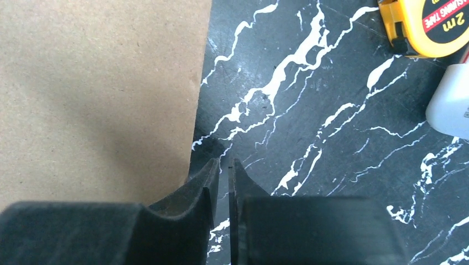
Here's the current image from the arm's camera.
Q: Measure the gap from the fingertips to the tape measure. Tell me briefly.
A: The Euclidean distance from the gripper fingertips to the tape measure is 6.0 inches.
